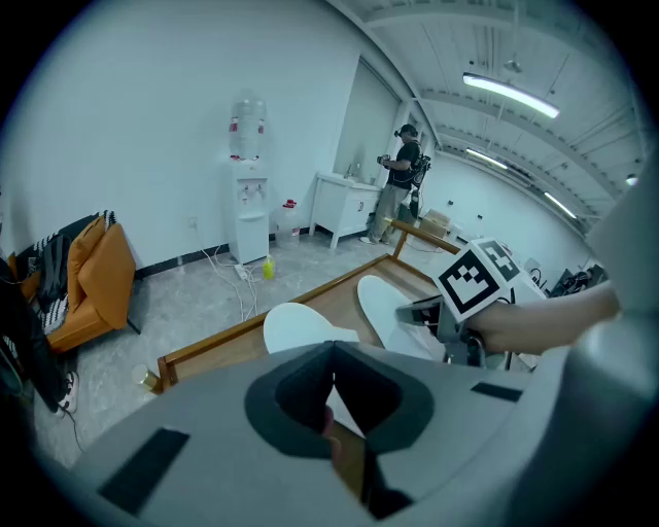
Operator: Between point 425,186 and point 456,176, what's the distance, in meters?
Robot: 1.06 m
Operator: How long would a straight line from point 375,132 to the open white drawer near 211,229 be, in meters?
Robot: not in this picture
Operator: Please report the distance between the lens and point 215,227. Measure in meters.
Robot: 1.20 m
